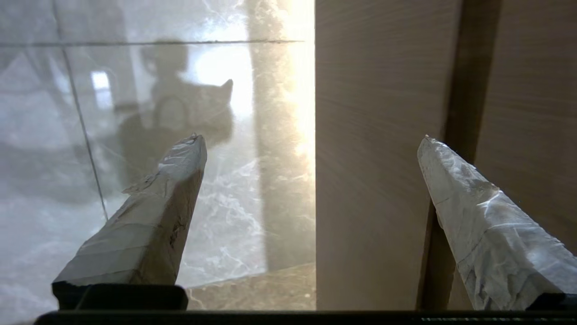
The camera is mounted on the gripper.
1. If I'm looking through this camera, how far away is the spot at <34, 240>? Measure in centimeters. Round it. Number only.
62
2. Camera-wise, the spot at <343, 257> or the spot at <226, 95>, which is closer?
spot at <343, 257>
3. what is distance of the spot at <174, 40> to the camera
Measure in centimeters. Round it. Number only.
56
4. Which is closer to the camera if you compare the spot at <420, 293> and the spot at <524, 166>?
spot at <524, 166>
